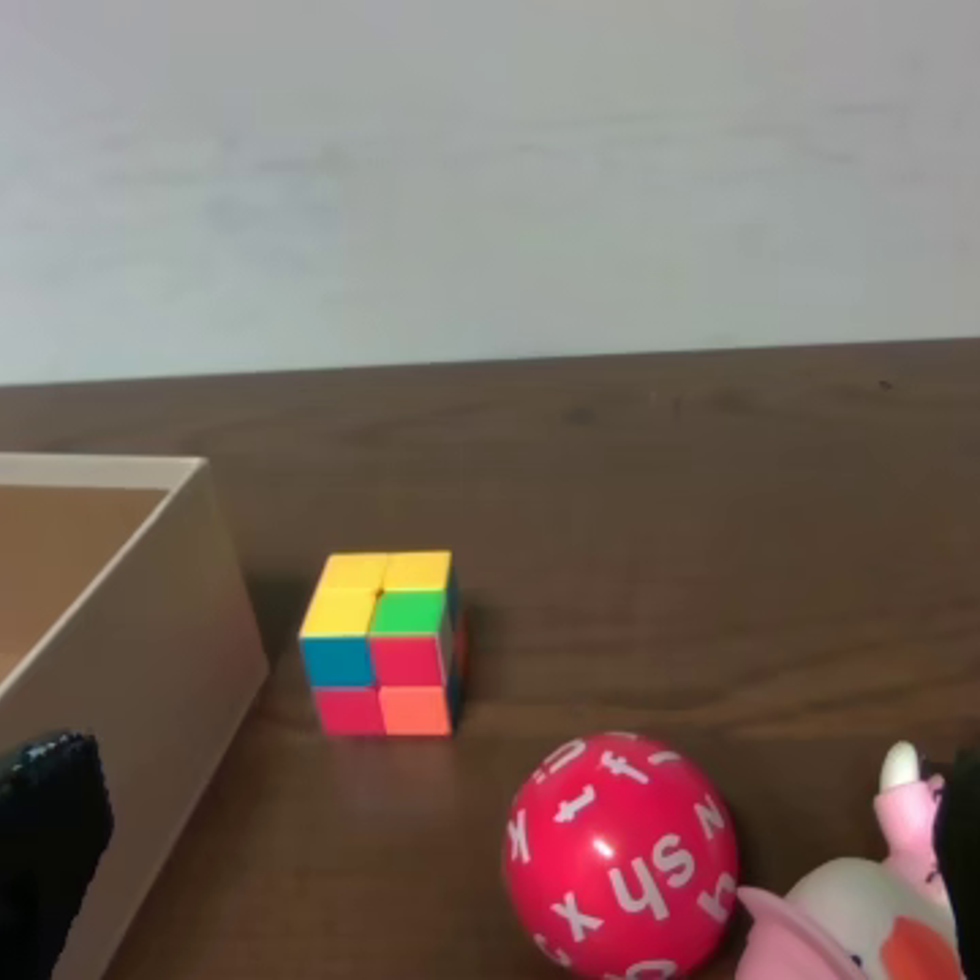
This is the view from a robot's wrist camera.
If you index the photo as a matrix with rows counted from the top, does the red ball at (622, 867) sit in an earlier row than the colourful cube at (382, 635)?
no
Sliding the red ball at (622, 867) away from the colourful cube at (382, 635)? Push it right or left, as the camera sees it?
right
If this shot were printed on clear film and looked at from the front, would the colourful cube at (382, 635) appear on the left or right of the red ball at (622, 867)?
left
